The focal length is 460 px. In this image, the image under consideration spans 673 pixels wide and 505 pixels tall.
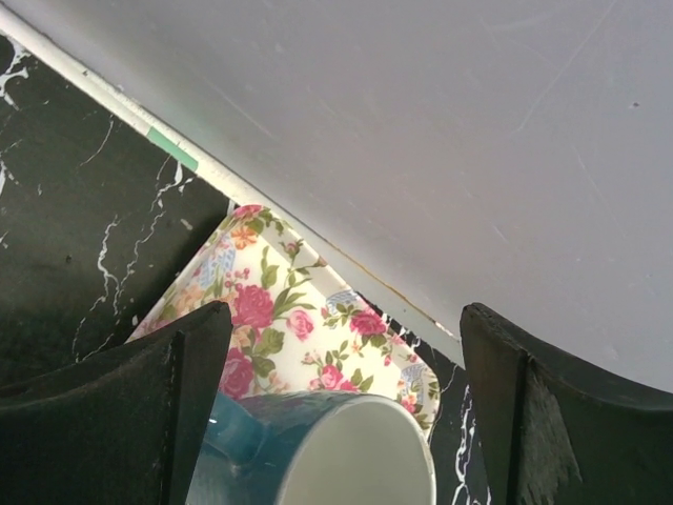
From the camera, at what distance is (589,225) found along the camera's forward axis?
223mm

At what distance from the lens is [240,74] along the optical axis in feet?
0.678

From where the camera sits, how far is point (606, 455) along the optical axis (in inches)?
2.32

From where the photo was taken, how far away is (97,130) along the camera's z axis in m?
0.218

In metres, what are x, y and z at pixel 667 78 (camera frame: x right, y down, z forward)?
(0.110, -0.058, 0.144)

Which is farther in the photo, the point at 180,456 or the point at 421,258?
the point at 421,258

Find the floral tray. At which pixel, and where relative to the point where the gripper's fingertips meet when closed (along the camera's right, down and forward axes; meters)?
[279,305], offset (-0.035, 0.012, 0.120)

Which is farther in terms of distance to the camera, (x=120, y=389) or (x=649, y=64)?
(x=649, y=64)

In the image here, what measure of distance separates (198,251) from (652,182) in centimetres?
21.1

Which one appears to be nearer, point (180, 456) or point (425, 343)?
point (180, 456)

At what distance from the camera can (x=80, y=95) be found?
0.215 meters

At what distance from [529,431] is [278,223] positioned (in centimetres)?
19.3

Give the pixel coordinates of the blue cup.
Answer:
(310, 453)

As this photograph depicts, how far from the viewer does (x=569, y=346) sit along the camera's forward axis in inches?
13.92

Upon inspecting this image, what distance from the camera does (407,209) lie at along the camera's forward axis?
0.852 feet

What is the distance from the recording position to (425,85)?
18.1 centimetres

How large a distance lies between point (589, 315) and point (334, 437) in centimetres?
21.6

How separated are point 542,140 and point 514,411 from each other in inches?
5.15

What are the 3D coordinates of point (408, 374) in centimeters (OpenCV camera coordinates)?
(5.4, 9.0, 33.4)
